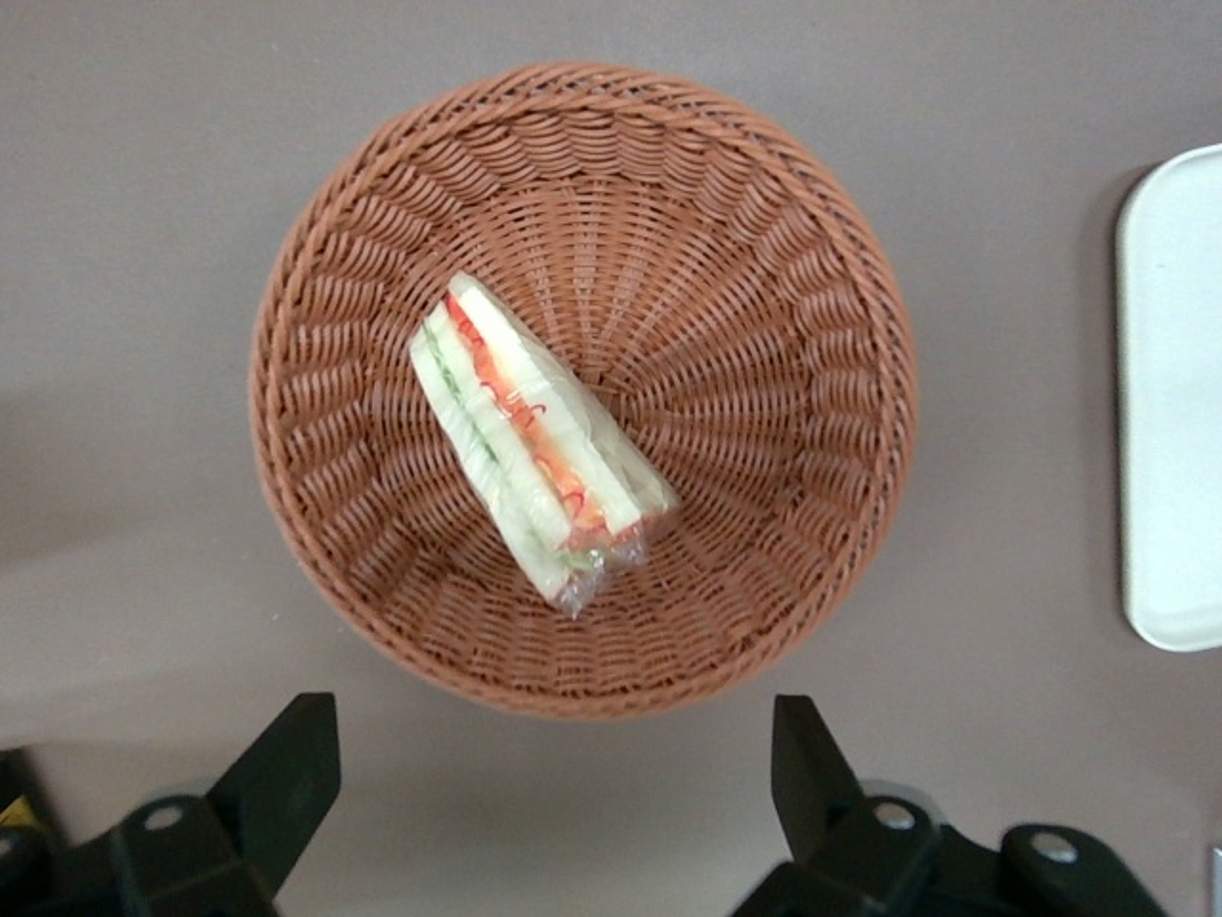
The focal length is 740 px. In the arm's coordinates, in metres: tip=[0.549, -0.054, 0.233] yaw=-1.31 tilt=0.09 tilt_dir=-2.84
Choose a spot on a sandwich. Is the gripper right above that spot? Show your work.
Sandwich: pixel (537, 451)
Where the gripper would land: (578, 544)
Gap right in the image ≈ -0.015 m
Gap up in the image ≈ 0.028 m
Image right, in the arm's axes = (cos(yaw), sin(yaw)) = (cos(-1.31), sin(-1.31)) = (0.258, -0.966)
Image up, in the arm's axes = (-sin(yaw), cos(yaw)) = (0.966, 0.258)
Move = gap right * image right + gap up * image up = -0.015 * (0.258, -0.966) + 0.028 * (0.966, 0.258) = (0.023, 0.022) m
Target = tip + move = (0.549, -0.054) + (0.023, 0.022) = (0.572, -0.032) m
Length of the move = sqrt(0.023^2 + 0.022^2) = 0.032 m
Lined up (within 0.02 m)? 0.032 >= 0.02, so no
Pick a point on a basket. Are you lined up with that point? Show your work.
Basket: pixel (802, 287)
Where the gripper would land: (578, 544)
Gap right in the image ≈ 0.101 m
Gap up in the image ≈ 0.085 m
Image right, in the arm's axes = (cos(yaw), sin(yaw)) = (cos(-1.31), sin(-1.31)) = (0.258, -0.966)
Image up, in the arm's axes = (-sin(yaw), cos(yaw)) = (0.966, 0.258)
Move = gap right * image right + gap up * image up = 0.101 * (0.258, -0.966) + 0.085 * (0.966, 0.258) = (0.108, -0.076) m
Target = tip + move = (0.549, -0.054) + (0.108, -0.076) = (0.657, -0.130) m
Length of the move = sqrt(0.108^2 + (-0.076)^2) = 0.132 m
Lined up (within 0.02 m)? 0.132 >= 0.02, so no
